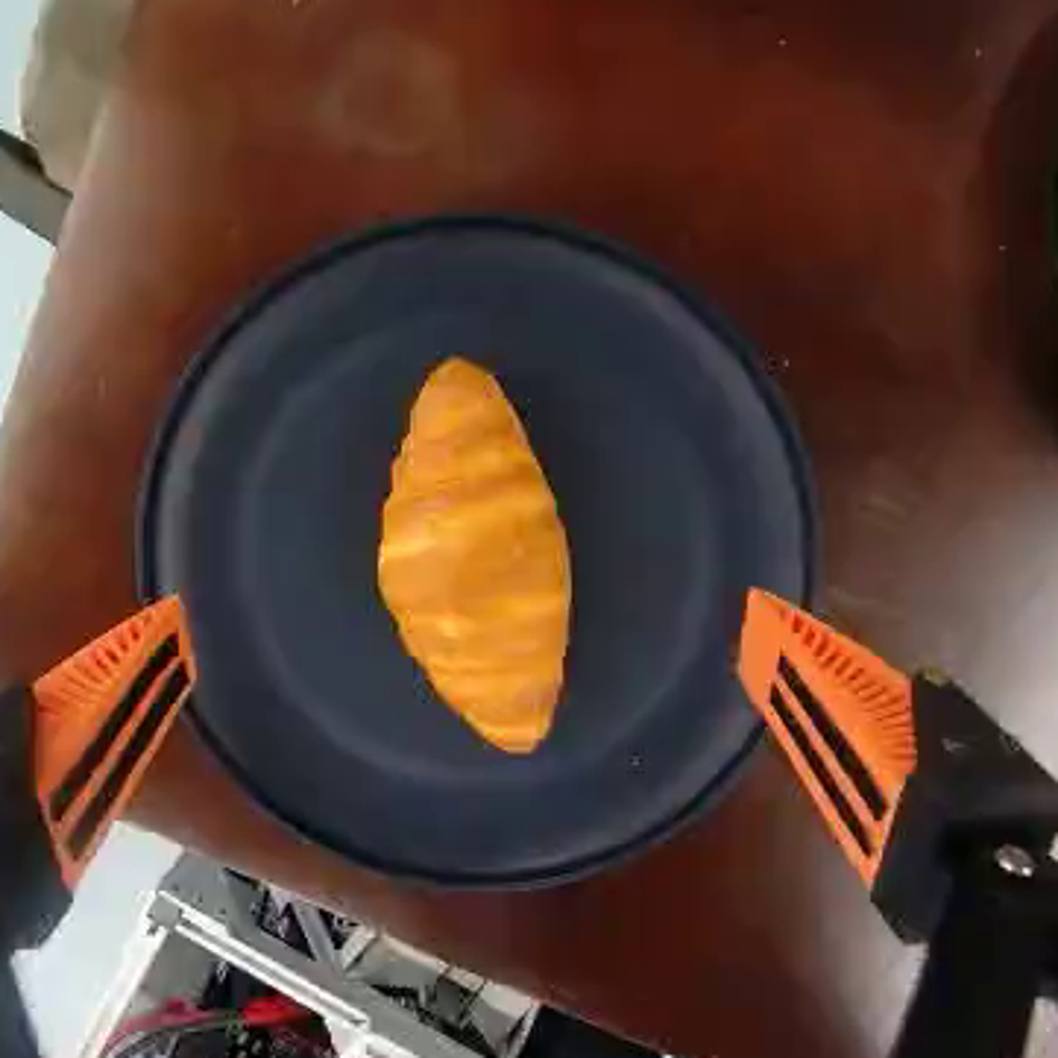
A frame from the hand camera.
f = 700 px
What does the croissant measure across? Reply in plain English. Close to 66 millimeters.
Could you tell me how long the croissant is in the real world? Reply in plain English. I'd put the croissant at 130 millimeters.
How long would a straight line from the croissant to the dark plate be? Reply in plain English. Just about 117 millimeters.
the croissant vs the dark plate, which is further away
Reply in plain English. The more distant is the dark plate.
